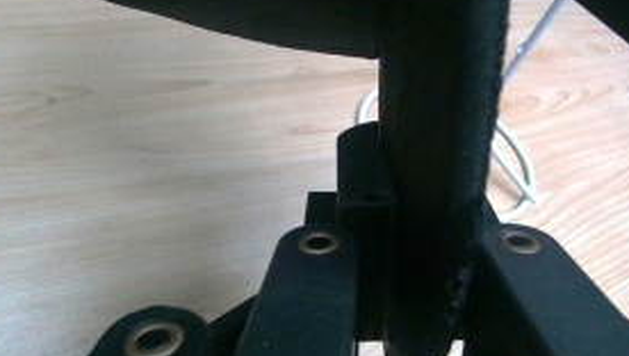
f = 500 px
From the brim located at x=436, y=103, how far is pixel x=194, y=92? Looks like 10.9in.
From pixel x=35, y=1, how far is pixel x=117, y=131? Looks like 5.0in.
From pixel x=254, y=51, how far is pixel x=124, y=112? Looks like 4.4in.
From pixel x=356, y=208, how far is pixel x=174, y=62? Looks like 11.0in.
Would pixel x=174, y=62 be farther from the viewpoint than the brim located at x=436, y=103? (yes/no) yes
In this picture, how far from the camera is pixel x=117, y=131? About 11.0in.
